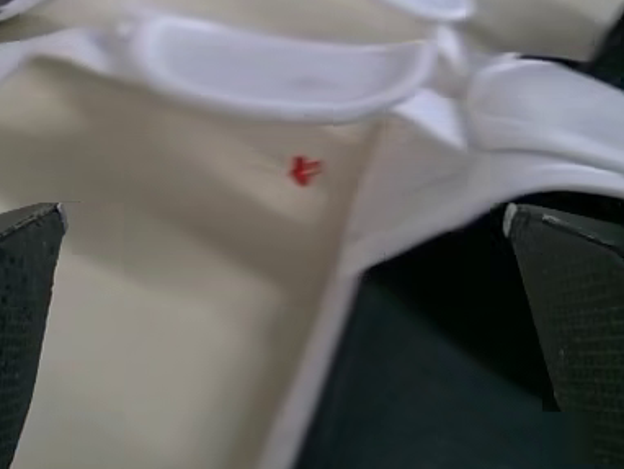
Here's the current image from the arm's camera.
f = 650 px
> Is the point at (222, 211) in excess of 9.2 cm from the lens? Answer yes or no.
Yes.
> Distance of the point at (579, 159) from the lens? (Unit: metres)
0.132 m from the camera.
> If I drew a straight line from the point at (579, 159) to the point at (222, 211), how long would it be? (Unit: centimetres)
Just about 9.8 cm.
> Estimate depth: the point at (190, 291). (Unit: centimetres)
Its depth is about 16.9 cm.
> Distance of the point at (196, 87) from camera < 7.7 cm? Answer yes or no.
No.
